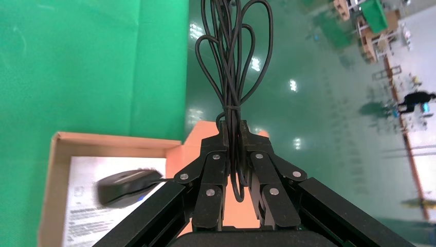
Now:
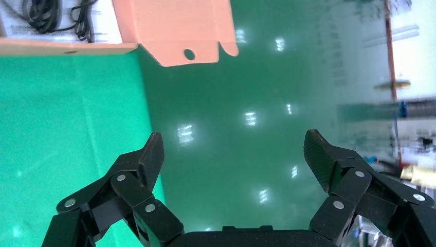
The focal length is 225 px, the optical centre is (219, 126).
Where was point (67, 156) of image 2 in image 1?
out of view
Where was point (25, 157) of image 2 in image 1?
out of view
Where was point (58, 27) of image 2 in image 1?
out of view
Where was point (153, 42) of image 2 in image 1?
out of view
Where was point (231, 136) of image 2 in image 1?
out of view
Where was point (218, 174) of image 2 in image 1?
out of view
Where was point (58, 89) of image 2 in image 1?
out of view
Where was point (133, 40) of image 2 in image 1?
out of view
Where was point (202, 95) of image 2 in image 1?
out of view
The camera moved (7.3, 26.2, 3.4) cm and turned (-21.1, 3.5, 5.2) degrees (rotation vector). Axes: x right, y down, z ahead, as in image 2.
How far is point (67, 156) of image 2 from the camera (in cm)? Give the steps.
Match in image 1: out of view, so can't triangulate
Depth by eye: about 32.7 cm
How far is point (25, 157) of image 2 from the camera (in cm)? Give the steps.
Match in image 1: out of view, so can't triangulate
Depth by eye: about 29.5 cm
